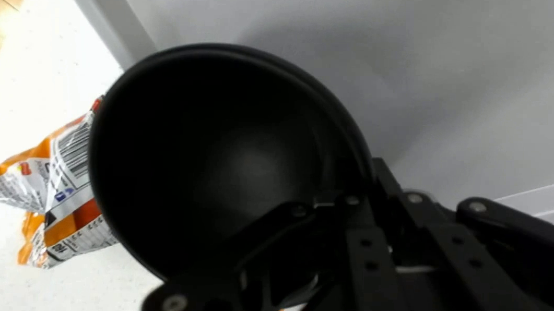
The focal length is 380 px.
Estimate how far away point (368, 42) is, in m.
0.225
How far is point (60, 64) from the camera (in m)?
0.255
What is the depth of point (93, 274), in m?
0.367
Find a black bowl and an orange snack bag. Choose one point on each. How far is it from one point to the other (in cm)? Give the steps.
Black bowl: at (205, 142), depth: about 20.1 cm
Orange snack bag: at (70, 183), depth: about 24.8 cm
Gap in the image plane: about 10.2 cm
Depth gap = 24.8 - 20.1 = 4.7 cm
Total distance = sqrt(gap in the image plane^2 + depth gap^2) = sqrt(10.2^2 + 4.7^2) = 11.2 cm
